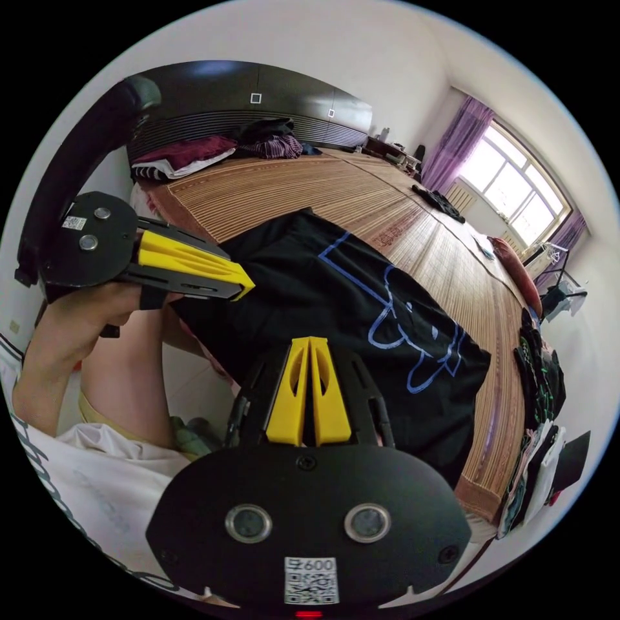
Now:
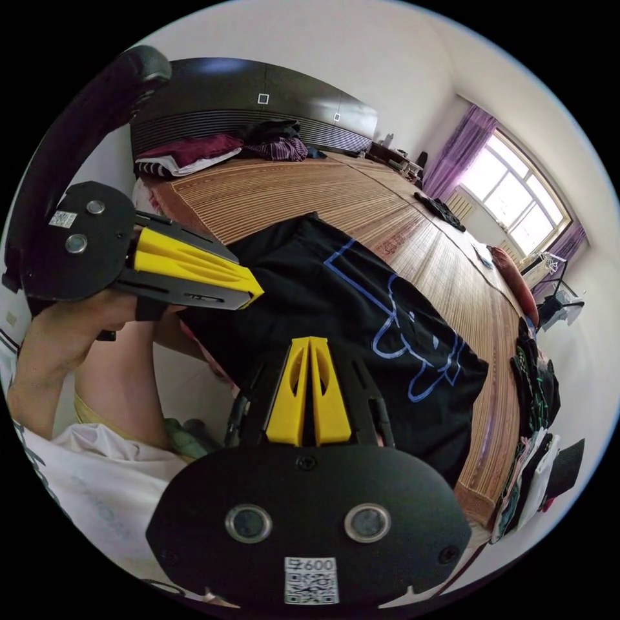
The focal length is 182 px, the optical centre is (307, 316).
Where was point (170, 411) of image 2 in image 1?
[175, 409]
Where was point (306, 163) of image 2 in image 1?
[301, 159]
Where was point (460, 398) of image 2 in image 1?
[462, 389]
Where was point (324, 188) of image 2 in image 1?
[319, 183]
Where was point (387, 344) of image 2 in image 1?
[383, 335]
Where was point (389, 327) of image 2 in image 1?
[385, 317]
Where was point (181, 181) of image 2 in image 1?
[176, 183]
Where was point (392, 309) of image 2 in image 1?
[389, 300]
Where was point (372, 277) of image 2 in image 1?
[368, 269]
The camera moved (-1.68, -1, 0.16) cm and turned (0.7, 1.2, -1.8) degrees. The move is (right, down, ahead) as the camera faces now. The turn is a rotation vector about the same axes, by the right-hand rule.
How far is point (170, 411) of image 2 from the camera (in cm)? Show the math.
In image 1: (175, 409)
Lens distortion: too large to triangulate
Depth ≈ 66.6 cm
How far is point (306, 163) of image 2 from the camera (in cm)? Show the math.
In image 1: (301, 159)
Lens distortion: too large to triangulate
Depth ≈ 81.2 cm
